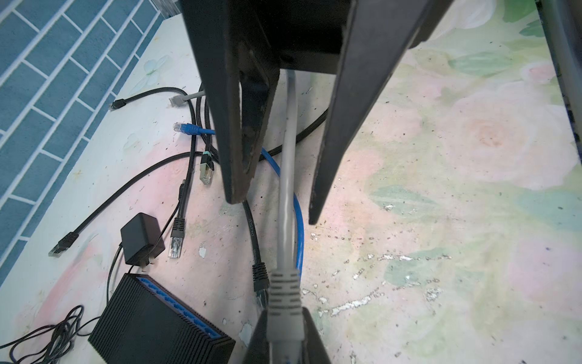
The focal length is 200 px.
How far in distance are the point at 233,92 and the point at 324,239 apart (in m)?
0.147

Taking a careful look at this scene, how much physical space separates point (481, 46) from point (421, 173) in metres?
0.148

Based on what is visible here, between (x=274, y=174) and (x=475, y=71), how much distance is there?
8.70 inches

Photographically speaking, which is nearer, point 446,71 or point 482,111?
point 482,111

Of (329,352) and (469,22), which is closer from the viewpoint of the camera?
(329,352)

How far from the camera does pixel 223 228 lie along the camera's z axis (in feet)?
0.767

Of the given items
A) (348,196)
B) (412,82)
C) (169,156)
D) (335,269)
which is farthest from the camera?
(169,156)

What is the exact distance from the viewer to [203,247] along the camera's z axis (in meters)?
0.233

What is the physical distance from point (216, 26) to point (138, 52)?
2.258 ft

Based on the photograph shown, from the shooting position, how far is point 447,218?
6.35 inches

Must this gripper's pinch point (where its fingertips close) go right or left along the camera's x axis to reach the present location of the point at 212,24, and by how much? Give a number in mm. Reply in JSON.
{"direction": "left", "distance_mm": 21}

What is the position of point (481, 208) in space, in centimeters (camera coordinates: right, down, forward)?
(15.3, 0.6, 15.6)

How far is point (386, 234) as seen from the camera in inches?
6.78

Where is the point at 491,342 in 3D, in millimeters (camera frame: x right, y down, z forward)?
(132, 84, 128)

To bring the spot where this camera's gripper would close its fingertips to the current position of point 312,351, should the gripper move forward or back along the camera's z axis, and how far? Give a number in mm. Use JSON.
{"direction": "back", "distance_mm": 28}

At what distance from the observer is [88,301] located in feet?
0.874

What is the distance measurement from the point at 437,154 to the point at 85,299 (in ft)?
1.445

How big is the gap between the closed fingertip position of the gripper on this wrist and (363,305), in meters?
0.095

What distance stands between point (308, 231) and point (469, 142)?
0.522 ft

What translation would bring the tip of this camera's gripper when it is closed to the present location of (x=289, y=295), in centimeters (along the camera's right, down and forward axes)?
(0.3, -1.9, -2.1)

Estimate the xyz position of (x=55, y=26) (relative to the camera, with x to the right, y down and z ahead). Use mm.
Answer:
(-454, -325, 409)

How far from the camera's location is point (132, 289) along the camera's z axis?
0.211 metres

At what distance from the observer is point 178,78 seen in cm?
41.2

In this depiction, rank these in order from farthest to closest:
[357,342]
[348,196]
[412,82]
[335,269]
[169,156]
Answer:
[169,156] → [412,82] → [348,196] → [335,269] → [357,342]

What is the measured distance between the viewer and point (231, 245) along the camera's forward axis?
0.726 feet

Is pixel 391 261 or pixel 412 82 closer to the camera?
pixel 391 261

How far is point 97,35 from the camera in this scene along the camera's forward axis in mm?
470
